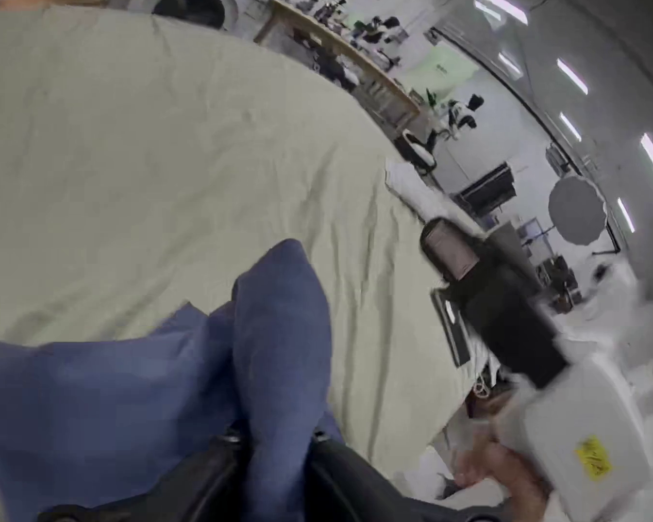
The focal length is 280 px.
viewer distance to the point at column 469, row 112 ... 129.3 inches
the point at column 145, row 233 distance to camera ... 7.8 inches
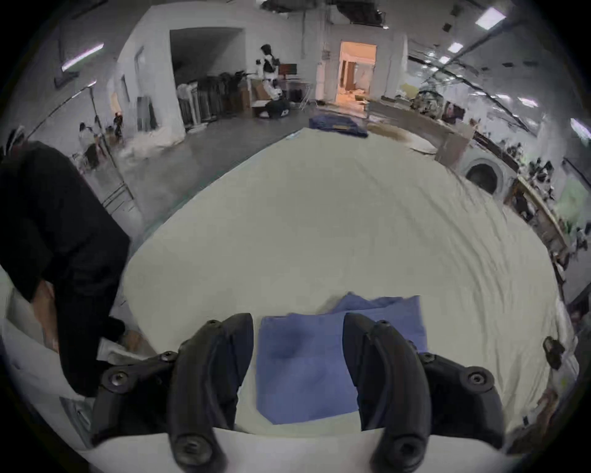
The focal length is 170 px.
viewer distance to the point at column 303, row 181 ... 17.3 inches
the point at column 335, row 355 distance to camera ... 7.9 inches
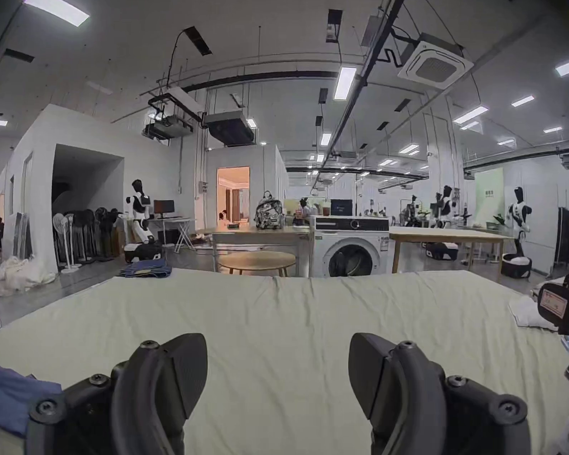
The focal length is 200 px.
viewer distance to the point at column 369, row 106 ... 268.1 inches
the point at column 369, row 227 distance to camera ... 56.5 inches
